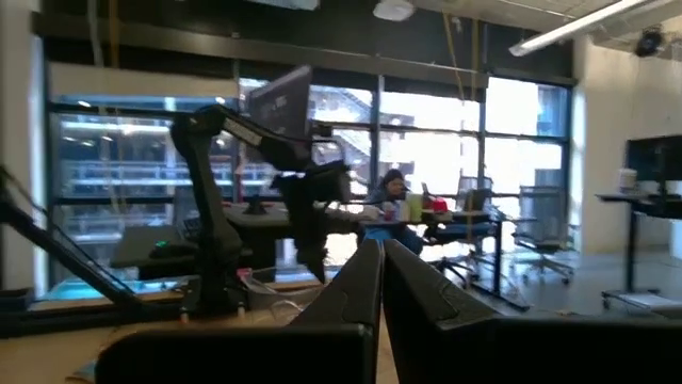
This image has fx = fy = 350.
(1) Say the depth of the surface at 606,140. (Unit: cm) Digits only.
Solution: 446.8
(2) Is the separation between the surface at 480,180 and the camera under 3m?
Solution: no
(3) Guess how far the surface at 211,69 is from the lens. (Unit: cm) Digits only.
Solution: 328.6
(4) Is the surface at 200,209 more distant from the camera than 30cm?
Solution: yes
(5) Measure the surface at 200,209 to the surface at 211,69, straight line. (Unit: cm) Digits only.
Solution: 303.1
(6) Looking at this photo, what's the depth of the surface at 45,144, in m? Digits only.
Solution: 2.894
